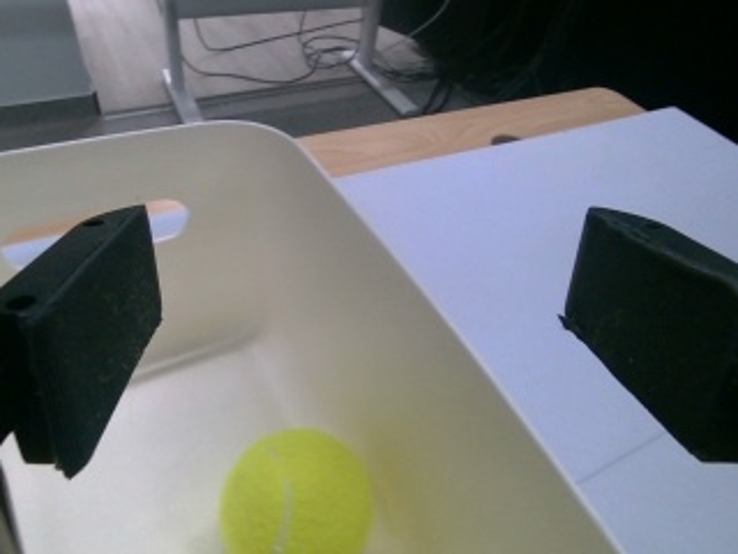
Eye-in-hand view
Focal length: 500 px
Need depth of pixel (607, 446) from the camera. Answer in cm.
around 31.2cm
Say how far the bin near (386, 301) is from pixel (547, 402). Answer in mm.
around 187mm
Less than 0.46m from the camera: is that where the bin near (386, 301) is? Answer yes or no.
yes
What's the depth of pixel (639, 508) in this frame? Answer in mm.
around 288mm
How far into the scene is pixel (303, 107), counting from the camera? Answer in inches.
around 72.0in
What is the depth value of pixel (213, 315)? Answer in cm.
around 29.6cm
